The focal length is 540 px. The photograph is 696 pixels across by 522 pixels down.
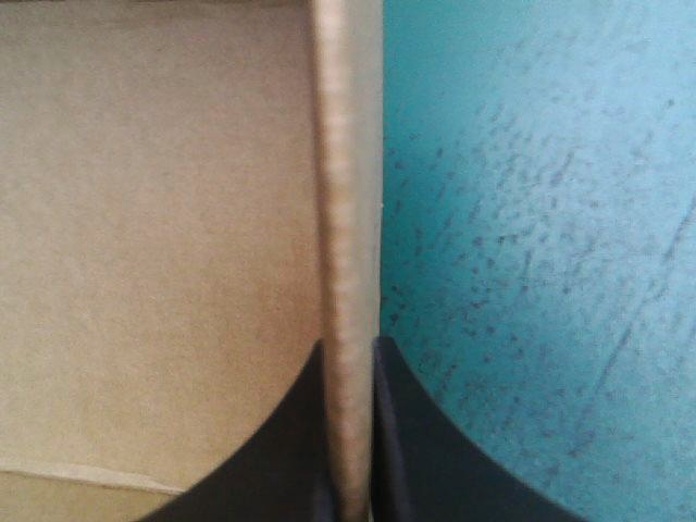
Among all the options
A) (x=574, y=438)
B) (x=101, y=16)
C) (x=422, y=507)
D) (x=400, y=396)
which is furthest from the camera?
(x=574, y=438)

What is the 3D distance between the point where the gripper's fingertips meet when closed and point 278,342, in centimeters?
6.3

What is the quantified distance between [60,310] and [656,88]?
0.777 ft

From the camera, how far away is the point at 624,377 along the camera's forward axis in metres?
0.203

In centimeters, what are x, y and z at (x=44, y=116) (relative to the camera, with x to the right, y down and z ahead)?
(-9.7, -3.8, 17.4)

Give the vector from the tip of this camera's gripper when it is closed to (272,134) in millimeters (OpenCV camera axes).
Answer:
(-24, -63, 41)

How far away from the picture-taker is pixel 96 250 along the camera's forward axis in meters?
0.183

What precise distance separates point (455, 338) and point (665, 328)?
3.02 inches

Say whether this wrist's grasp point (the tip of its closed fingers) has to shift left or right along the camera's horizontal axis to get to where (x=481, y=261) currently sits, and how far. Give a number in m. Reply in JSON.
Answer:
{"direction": "right", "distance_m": 0.055}

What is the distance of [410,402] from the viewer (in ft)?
0.295

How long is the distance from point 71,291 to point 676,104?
0.233 metres

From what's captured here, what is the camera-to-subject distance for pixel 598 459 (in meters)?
0.203

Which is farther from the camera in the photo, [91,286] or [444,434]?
[91,286]

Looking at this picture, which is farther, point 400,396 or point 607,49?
point 607,49

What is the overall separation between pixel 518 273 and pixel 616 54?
0.312 feet

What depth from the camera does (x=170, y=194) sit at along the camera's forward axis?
0.173 metres

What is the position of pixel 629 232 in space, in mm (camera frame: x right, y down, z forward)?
(108, -1, 208)

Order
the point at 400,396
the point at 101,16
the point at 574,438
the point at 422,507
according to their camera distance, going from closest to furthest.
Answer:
the point at 422,507 → the point at 400,396 → the point at 101,16 → the point at 574,438

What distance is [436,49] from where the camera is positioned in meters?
0.240

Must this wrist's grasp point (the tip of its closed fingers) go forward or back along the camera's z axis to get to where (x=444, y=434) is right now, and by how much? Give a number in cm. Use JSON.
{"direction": "back", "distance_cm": 4.1}

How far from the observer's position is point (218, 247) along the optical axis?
0.175m

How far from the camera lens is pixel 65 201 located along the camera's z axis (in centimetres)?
18.0

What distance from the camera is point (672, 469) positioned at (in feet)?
0.640

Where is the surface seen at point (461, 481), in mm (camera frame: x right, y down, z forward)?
(14, 31, 68)

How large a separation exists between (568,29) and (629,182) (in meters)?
0.068

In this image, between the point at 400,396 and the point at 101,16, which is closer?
the point at 400,396

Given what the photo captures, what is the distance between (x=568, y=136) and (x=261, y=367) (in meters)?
0.150
